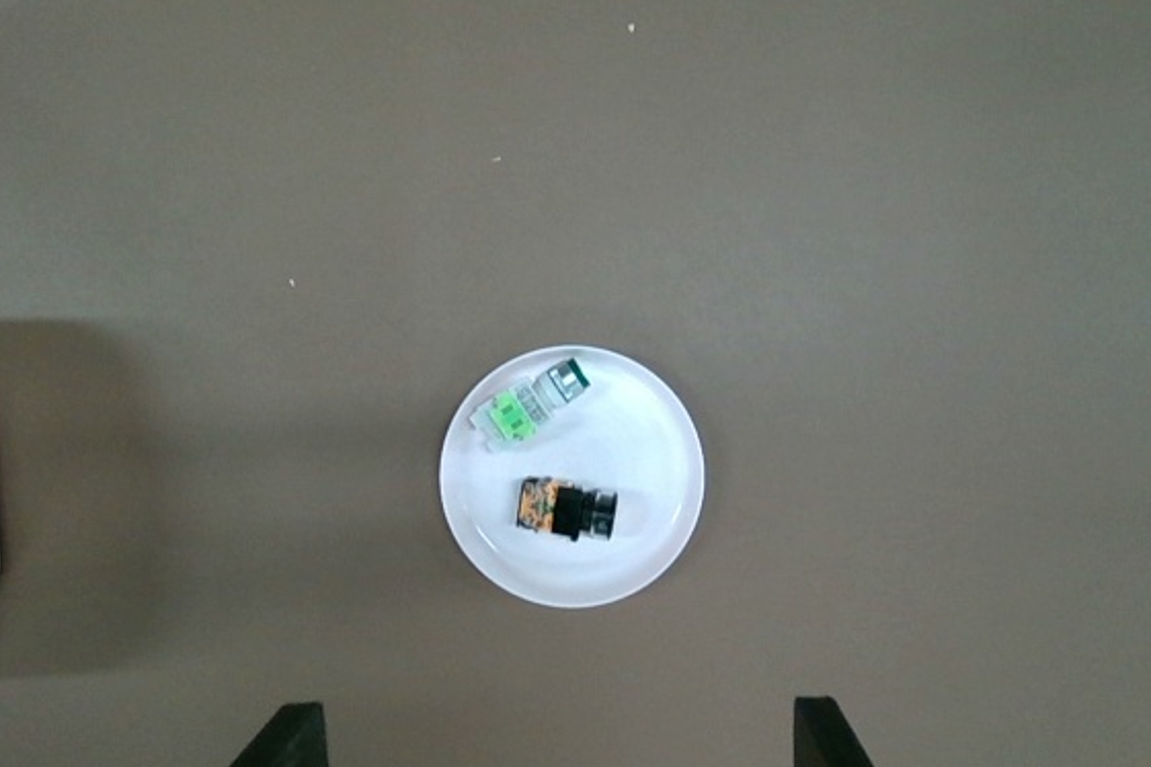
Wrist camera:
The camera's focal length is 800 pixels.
Query: Please compute the straight-line distance between the orange switch at (569,511) and the plate at (649,534). Give it in inches.
Result: About 2.5 in.
Query: Find the true width of the plate at (649,534). Give it in inches.
Result: About 7.3 in.
Query: Depth reading at the orange switch at (569,511)? Give it in inches.
Result: About 21.4 in.
Query: Say the depth of the plate at (649,534). Give it in inches.
Result: About 22.4 in.
